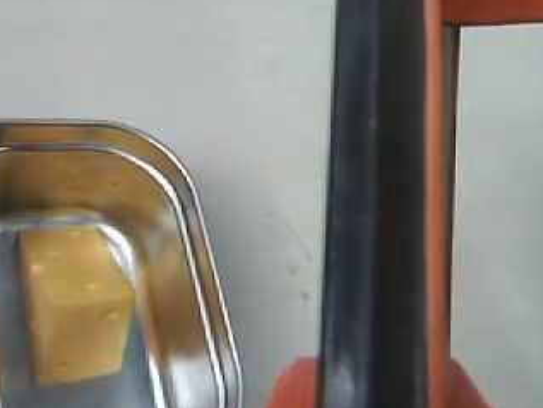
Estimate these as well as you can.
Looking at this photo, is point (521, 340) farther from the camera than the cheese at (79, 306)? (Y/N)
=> Y
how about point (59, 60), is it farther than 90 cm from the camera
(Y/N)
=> N
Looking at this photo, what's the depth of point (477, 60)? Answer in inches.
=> That's 22.0 in.
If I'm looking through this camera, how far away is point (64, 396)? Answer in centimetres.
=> Its depth is about 35.9 cm.
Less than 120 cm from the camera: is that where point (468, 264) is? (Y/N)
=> Y
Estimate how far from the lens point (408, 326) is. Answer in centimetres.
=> It's 7.8 cm away.
